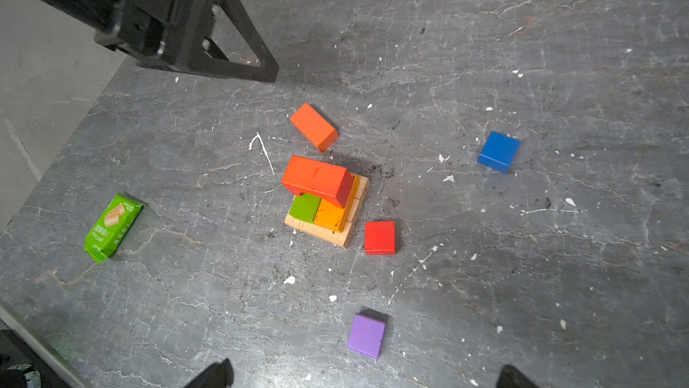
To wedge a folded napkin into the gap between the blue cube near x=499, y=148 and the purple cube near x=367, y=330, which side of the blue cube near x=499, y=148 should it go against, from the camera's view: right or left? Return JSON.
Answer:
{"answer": "left"}
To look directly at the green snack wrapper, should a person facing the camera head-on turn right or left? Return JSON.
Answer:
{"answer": "right"}
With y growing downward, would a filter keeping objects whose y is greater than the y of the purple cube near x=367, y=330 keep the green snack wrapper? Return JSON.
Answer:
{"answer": "no"}
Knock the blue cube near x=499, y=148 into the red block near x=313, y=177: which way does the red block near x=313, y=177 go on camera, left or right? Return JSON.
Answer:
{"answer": "left"}
